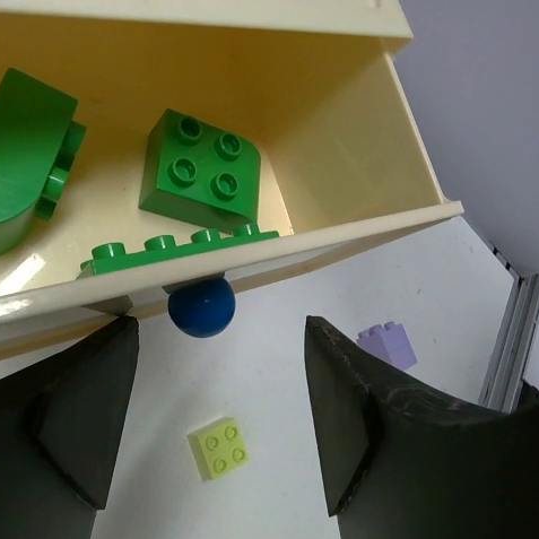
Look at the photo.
Is it accurate to tell a viewer of this photo that the purple lego near x=384, y=341 sits on the left side of the blue knob?
Answer:
No.
If the true camera distance of the purple lego near x=384, y=341 were mistakenly recorded as the distance of the blue knob, would the recorded value for the blue knob be too high or too low?
Answer:
Too high.
In the picture, if the purple lego near x=384, y=341 slid a little to the left, would the sideways gap between the purple lego near x=384, y=341 and the blue knob widen?
Answer:
No.
With only the camera's flash as light, would the purple lego near x=384, y=341 receive less flash light than the blue knob?
Answer:
Yes.
